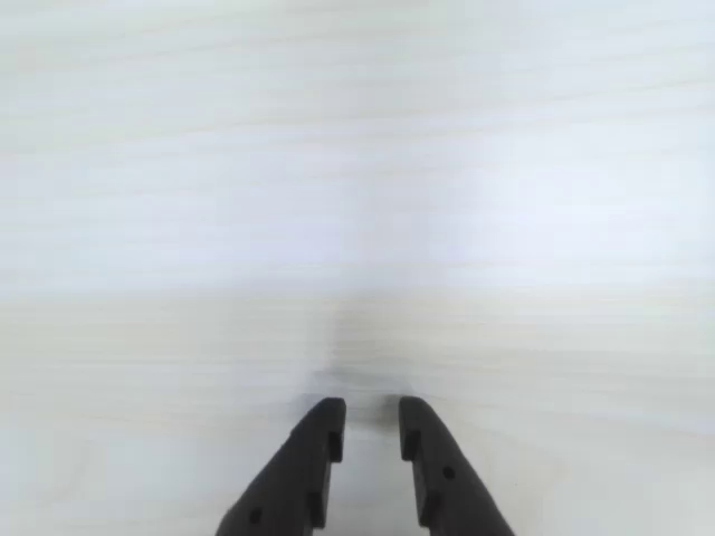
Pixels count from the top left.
the spot at pixel (601, 491) z distance from camera (millimetres):
119
the spot at pixel (137, 69) distance from lens (millimetres):
142
camera depth of the spot at pixel (289, 303) (millimetres):
134
the spot at pixel (601, 491) to the spot at pixel (137, 69) dist (millimetres):
212
